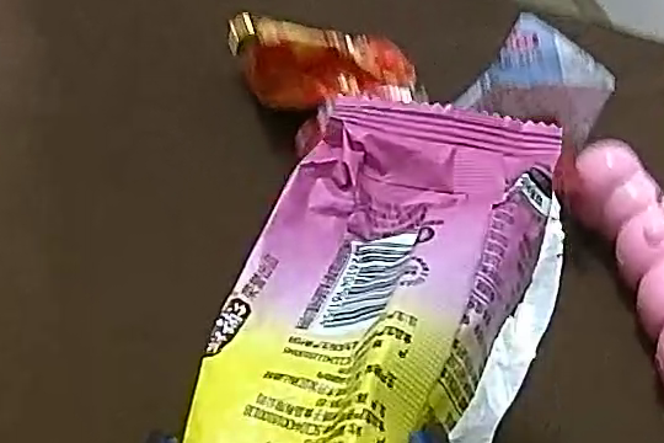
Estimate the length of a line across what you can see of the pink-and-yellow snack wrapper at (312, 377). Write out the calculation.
Physical span ≈ 4.5 cm
Opposite edges: (206, 350), (460, 415)
Span in pixels = √((460 − 206)² + (415 − 350)²) = 262 px
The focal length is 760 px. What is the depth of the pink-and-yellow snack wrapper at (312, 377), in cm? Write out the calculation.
Depth = focal length × physical span / span in pixels = 760 × 4.5 / 262 = 13.1 cm
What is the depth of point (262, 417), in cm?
11.9
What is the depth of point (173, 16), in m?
0.347
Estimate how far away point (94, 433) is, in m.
0.182
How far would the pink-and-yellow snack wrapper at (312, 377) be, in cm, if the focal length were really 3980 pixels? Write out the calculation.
Depth = focal length × physical span / span in pixels = 3980 × 4.5 / 262 = 68.4 cm
